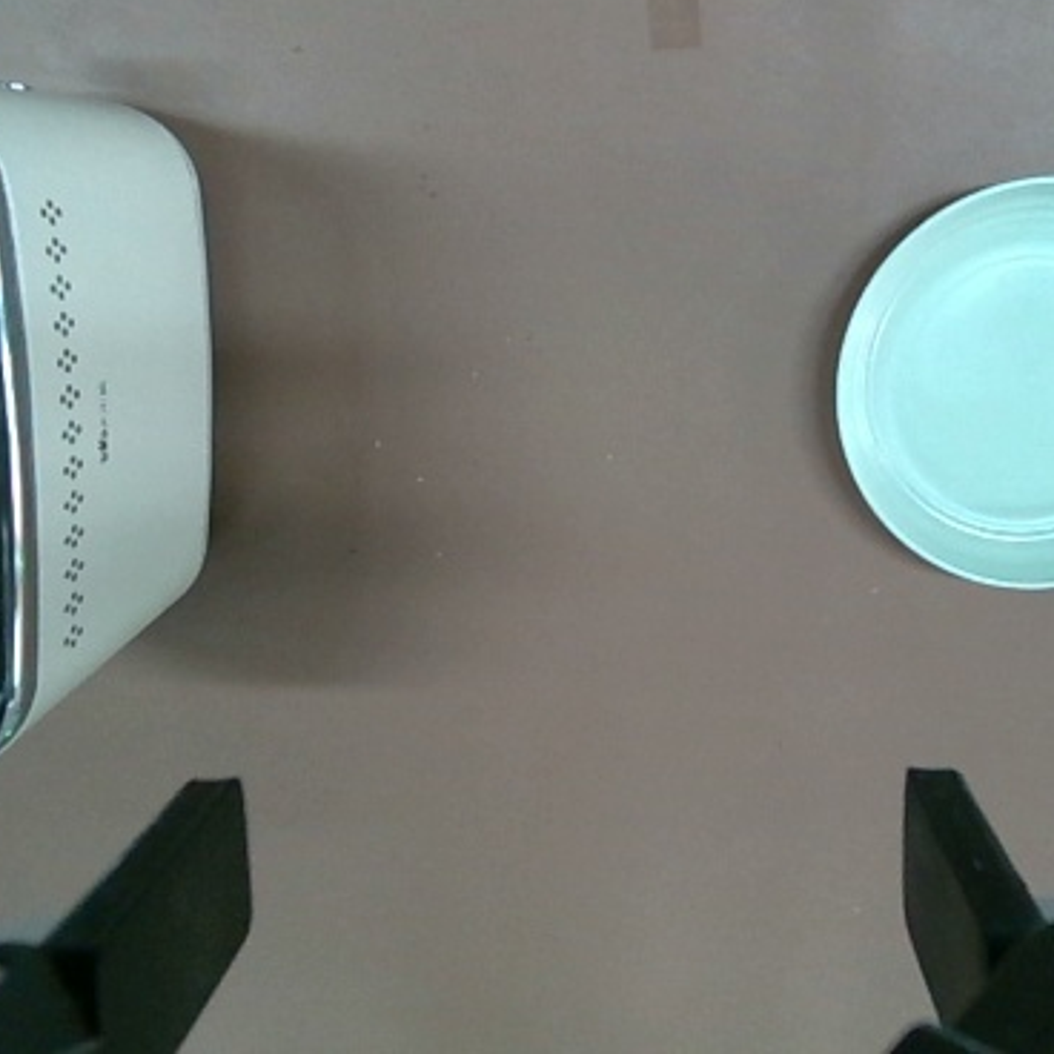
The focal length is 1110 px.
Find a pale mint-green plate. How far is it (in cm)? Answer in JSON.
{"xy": [1049, 353], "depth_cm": 53.9}
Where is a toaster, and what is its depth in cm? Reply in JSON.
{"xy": [44, 224], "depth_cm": 38.2}
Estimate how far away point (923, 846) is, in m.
0.138
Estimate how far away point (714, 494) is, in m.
0.558
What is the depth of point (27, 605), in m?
0.384
